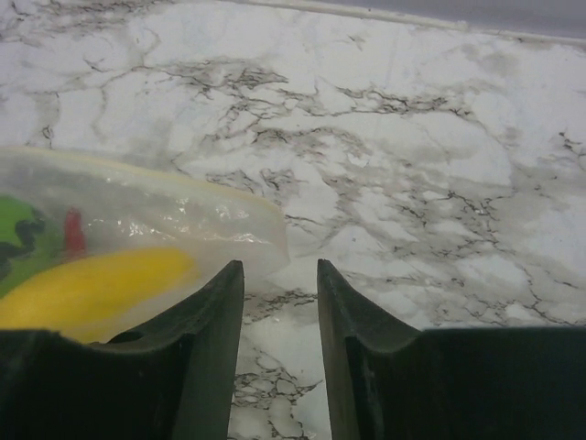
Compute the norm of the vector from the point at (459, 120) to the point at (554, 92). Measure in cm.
The distance of the point at (459, 120) from the point at (554, 92) is about 7.4 centimetres.
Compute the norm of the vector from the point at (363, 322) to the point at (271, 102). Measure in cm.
The distance of the point at (363, 322) from the point at (271, 102) is about 23.4 centimetres.
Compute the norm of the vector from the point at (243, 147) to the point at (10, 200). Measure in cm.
The distance of the point at (243, 147) from the point at (10, 200) is about 15.3 centimetres.
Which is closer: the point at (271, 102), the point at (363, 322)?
Of the point at (271, 102) and the point at (363, 322), nearest the camera position is the point at (363, 322).
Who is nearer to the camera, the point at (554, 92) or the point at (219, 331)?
Of the point at (554, 92) and the point at (219, 331), nearest the camera position is the point at (219, 331).
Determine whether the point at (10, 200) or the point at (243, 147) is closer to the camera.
In this photo, of the point at (10, 200) and the point at (243, 147), the one closer to the camera is the point at (10, 200).
